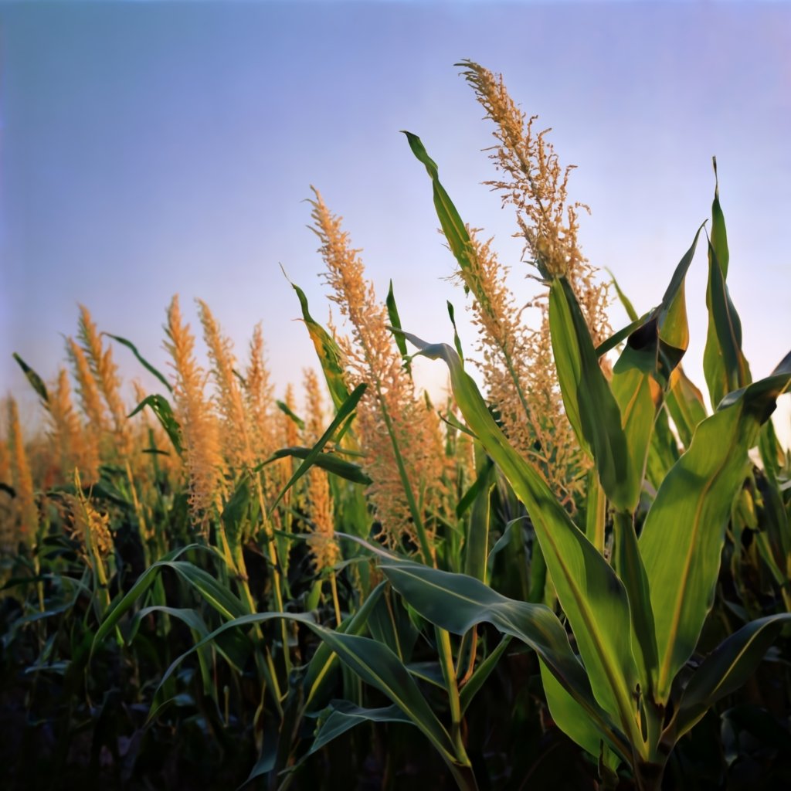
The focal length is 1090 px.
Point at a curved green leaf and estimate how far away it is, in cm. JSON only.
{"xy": [561, 555], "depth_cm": 105.1}
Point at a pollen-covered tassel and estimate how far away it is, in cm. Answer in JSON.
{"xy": [384, 398], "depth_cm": 118.1}
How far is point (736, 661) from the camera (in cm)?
104.6
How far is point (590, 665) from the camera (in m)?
1.044
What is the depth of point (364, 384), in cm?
117.8
